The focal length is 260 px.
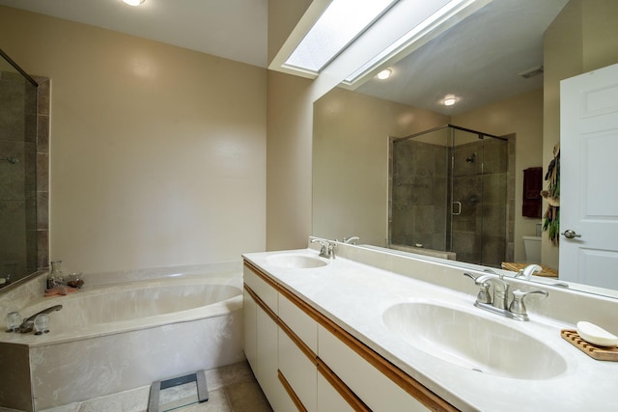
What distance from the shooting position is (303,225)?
7.06 feet

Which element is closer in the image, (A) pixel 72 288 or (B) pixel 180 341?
(B) pixel 180 341

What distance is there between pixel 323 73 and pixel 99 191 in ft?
6.99

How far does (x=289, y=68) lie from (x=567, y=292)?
1.92 meters

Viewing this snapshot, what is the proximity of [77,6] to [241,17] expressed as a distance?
1230mm

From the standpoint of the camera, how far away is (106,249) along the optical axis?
2252 millimetres

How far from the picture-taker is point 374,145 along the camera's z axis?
62.9 inches

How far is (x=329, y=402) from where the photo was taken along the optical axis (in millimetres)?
791

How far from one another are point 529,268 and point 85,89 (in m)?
3.16

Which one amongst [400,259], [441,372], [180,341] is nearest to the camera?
[441,372]

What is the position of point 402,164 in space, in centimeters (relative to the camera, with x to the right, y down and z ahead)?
(53, -24, 145)

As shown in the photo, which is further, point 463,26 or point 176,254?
point 176,254

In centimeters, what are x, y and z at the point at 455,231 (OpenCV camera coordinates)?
(66, 11, 115)

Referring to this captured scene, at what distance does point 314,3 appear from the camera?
129 cm

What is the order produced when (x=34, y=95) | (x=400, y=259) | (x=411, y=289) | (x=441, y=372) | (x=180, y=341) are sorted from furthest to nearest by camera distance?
(x=34, y=95)
(x=180, y=341)
(x=400, y=259)
(x=411, y=289)
(x=441, y=372)

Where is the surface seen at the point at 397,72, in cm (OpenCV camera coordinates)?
(48, -73, 140)

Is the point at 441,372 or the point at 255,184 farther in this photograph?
the point at 255,184

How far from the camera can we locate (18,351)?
4.56ft

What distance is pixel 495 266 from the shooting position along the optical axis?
0.96 m

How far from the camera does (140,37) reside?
7.63ft

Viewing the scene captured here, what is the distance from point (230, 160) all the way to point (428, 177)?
2.05 m

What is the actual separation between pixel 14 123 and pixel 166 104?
1.06 m

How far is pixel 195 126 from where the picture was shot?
2559 mm
